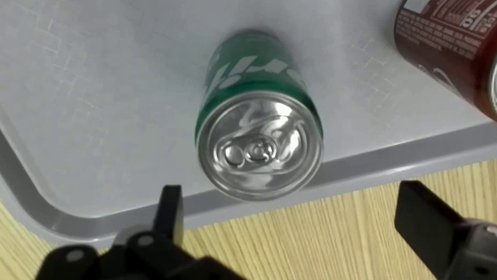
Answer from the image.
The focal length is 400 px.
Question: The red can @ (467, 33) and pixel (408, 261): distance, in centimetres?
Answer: 22.7 cm

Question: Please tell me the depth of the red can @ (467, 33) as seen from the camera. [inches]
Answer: 7.0 in

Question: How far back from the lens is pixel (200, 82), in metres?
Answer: 0.263 m

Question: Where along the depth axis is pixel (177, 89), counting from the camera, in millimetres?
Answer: 265 mm

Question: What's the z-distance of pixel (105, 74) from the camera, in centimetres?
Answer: 25.7 cm

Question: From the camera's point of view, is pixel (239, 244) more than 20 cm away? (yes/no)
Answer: yes

